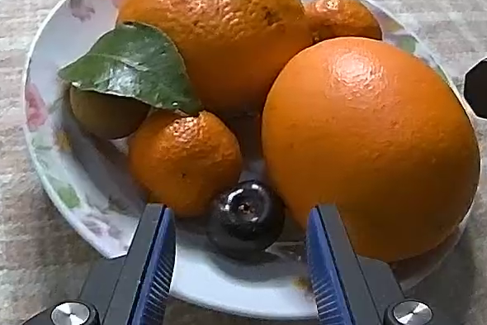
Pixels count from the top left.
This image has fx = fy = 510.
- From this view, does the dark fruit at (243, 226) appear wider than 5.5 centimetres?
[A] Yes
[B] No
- [B] No
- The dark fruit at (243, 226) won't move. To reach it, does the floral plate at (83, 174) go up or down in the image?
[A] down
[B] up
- [A] down
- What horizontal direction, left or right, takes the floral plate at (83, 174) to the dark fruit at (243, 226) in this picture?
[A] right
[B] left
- [A] right
